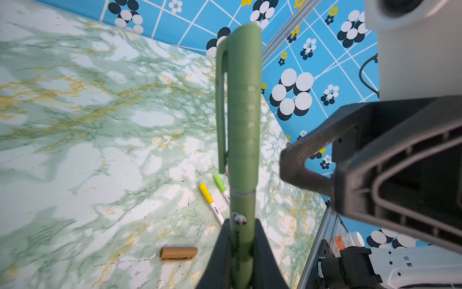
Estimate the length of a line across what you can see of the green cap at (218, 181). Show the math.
Actual span ≈ 4.1 cm
Endpoints: (215, 174), (223, 191)
Span in the image = sqrt((223 - 215)^2 + (191 - 174)^2) = 19 px
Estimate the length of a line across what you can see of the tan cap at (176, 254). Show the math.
Actual span ≈ 5.5 cm
Endpoints: (160, 254), (196, 254)
Span in the image = 196 - 160 = 36 px
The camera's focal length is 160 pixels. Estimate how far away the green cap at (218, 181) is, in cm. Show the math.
Distance from the camera = focal length * actual span / span in the image = 160 * 4.1 / 19 = 34.5 cm
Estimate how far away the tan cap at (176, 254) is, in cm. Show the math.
Distance from the camera = focal length * actual span / span in the image = 160 * 5.5 / 36 = 24.4 cm
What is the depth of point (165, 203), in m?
0.278
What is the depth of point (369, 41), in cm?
59.3
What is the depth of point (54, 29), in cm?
29.3
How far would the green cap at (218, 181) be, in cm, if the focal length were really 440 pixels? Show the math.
Distance from the camera = focal length * actual span / span in the image = 440 * 4.1 / 19 = 94.9 cm
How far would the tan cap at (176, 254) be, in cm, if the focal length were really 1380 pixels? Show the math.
Distance from the camera = focal length * actual span / span in the image = 1380 * 5.5 / 36 = 210.8 cm
